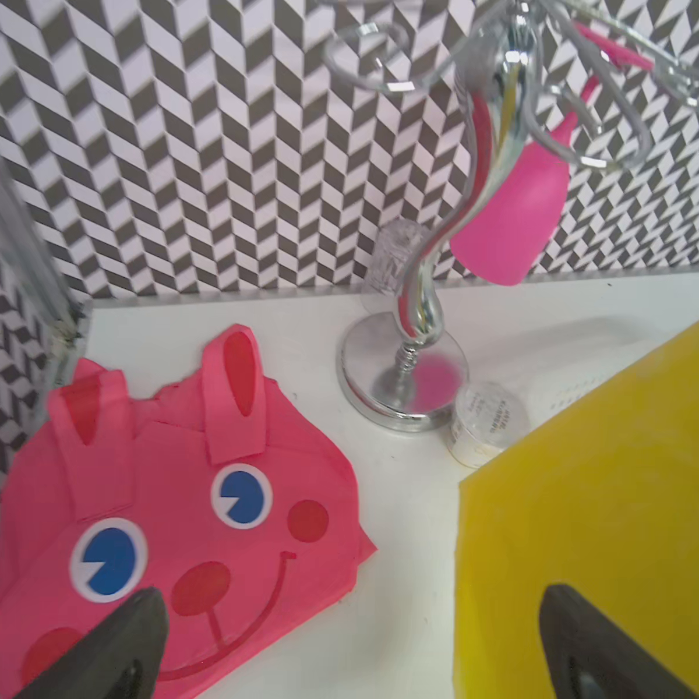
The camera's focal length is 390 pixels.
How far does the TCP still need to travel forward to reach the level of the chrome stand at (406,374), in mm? About 308 mm
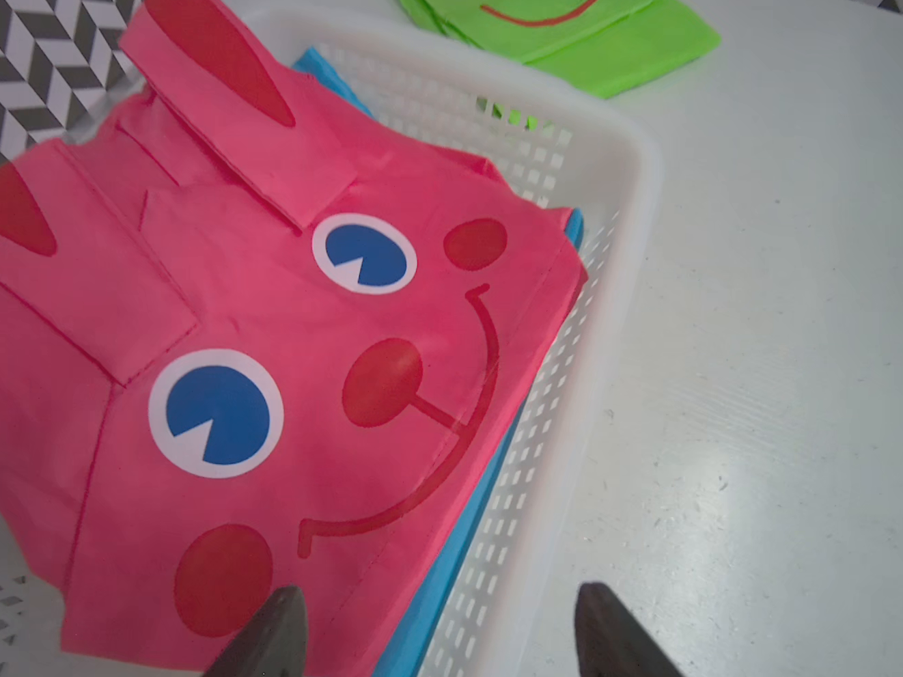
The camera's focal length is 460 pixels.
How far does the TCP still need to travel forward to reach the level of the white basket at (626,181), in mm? About 179 mm
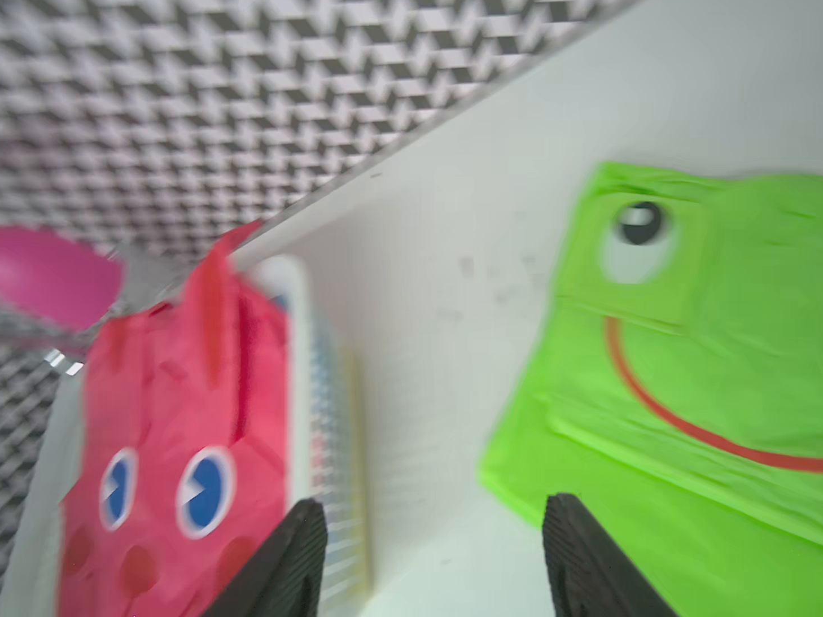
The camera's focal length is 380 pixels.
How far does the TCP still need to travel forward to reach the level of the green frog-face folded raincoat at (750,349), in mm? About 99 mm
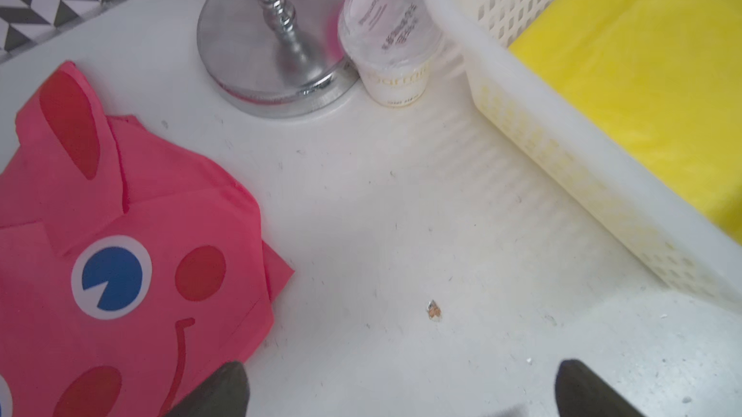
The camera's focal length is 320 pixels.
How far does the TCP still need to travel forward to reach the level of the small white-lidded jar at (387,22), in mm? About 170 mm
